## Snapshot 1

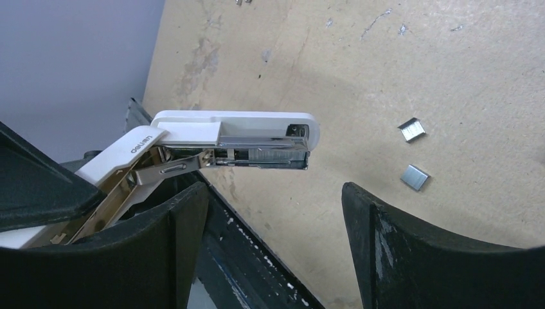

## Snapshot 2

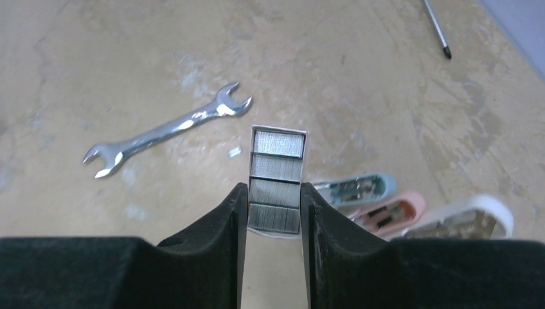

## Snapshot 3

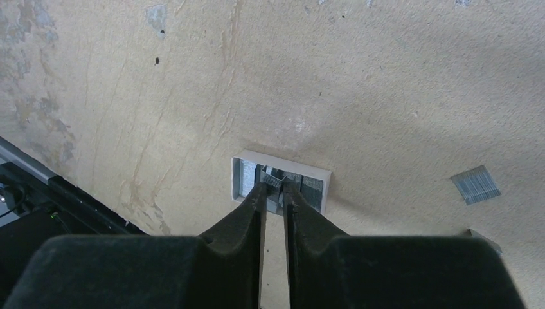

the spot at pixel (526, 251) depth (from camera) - 12.4 cm
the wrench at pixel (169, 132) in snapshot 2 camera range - 27.8 cm
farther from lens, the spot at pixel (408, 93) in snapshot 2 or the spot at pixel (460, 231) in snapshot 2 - the spot at pixel (408, 93) in snapshot 2
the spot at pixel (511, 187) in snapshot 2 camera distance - 28.5 cm
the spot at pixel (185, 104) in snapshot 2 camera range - 28.8 cm
